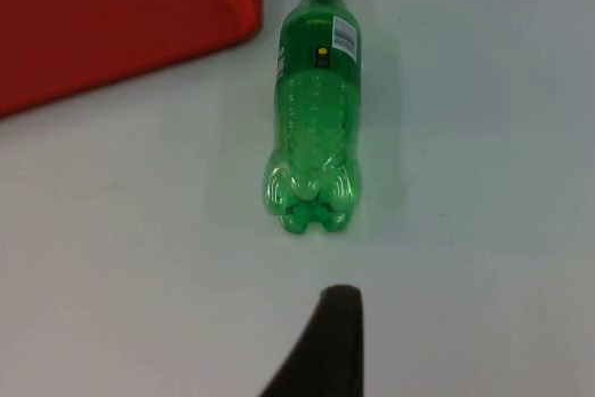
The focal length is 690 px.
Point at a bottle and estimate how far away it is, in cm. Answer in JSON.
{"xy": [312, 173], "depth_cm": 42.6}
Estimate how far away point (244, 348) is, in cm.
40.9
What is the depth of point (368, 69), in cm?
55.3
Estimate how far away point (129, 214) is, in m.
0.469
